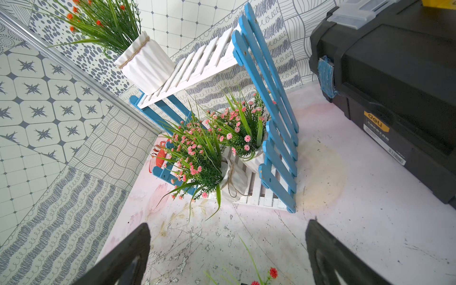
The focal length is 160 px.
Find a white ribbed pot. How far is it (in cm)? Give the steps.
Pixel: (144, 62)
Edge pixels: (131, 80), (161, 48)
Span in the image = √((161 - 131)² + (80 - 48)²) = 44 px
Real span ≈ 8.4 cm
Depth = focal length × real span / span in the image = 160 × 8.4 / 44 = 30.5 cm
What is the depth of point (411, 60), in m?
0.180
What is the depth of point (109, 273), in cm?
6.6
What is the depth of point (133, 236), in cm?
8.3
